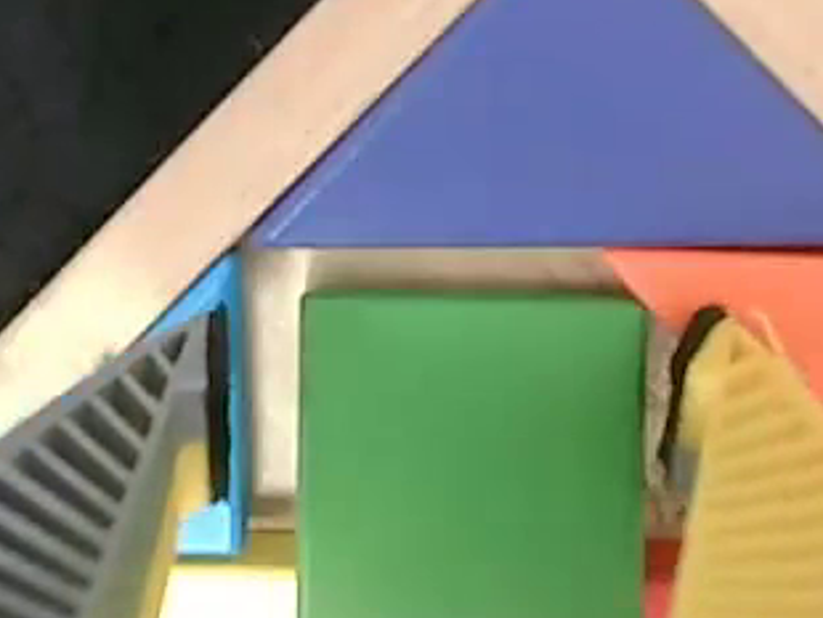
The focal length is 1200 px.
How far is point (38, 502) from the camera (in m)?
0.098
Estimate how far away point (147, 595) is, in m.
0.104
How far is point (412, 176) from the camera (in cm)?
12.5
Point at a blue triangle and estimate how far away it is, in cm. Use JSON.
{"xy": [596, 115], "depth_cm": 12.2}
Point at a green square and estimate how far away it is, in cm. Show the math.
Position in the image: (473, 462)
Endpoints: (298, 466), (646, 471)
Apparent size = sqrt((646 - 298)^2 + (471 - 466)^2) = 348 px
Actual size ≈ 3.6 cm
Depth = focal length * actual size / apparent size = 1200 * 3.6 / 348 = 12.4 cm
